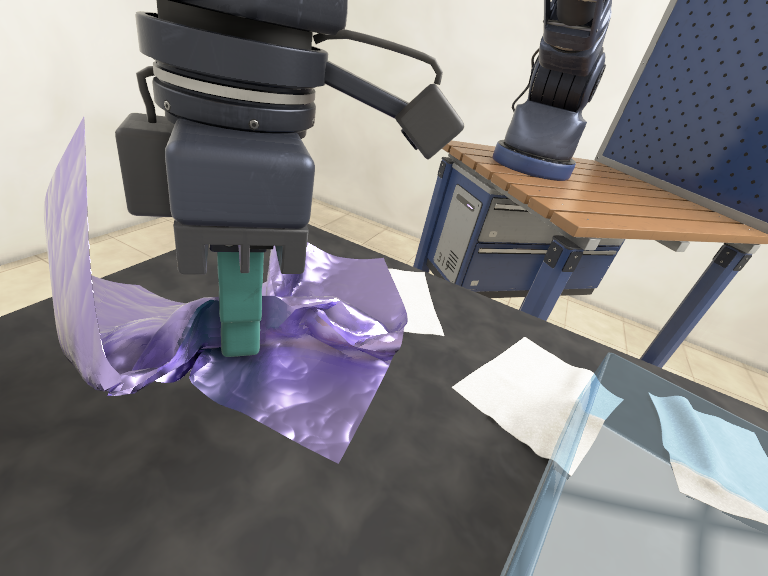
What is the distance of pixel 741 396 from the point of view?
178.8cm

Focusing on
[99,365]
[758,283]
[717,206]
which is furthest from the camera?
[758,283]

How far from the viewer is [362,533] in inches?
11.90

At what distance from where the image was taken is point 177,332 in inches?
7.35

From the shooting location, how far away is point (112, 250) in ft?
5.849

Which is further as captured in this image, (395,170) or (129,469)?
(395,170)

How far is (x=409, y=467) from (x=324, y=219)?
7.497 ft

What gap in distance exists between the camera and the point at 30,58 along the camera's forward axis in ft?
4.555

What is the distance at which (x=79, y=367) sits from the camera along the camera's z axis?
0.520ft

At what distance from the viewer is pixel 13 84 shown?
4.511 ft

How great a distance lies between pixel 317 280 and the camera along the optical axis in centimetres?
32.2

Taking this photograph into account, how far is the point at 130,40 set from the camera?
1653 millimetres

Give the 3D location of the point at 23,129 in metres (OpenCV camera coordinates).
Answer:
(-1.342, -0.590, 1.449)

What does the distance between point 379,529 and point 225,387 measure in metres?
0.183

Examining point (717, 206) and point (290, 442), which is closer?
point (290, 442)

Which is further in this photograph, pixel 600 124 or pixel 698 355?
pixel 698 355

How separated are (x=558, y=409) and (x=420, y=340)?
180 millimetres

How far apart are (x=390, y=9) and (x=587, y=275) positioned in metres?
1.776

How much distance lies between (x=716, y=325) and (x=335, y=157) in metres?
2.374

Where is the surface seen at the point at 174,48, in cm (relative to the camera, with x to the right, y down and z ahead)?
(-6.9, -7.9, 12.8)

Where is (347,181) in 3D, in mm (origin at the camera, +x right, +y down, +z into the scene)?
(-245, -716, 2617)

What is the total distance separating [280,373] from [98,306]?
0.156m

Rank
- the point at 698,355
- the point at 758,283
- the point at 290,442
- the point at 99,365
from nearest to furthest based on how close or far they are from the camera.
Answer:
the point at 99,365
the point at 290,442
the point at 758,283
the point at 698,355
